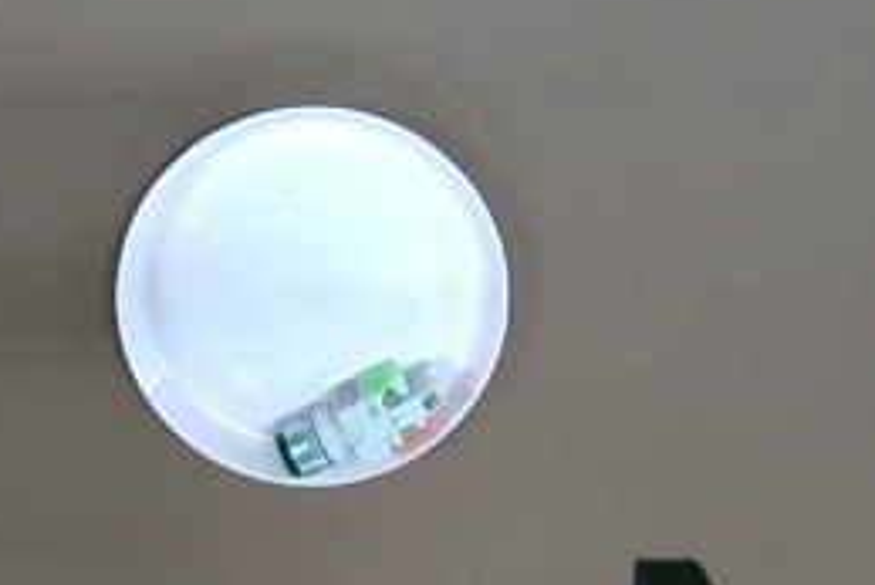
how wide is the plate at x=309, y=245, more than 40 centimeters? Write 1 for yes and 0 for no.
0
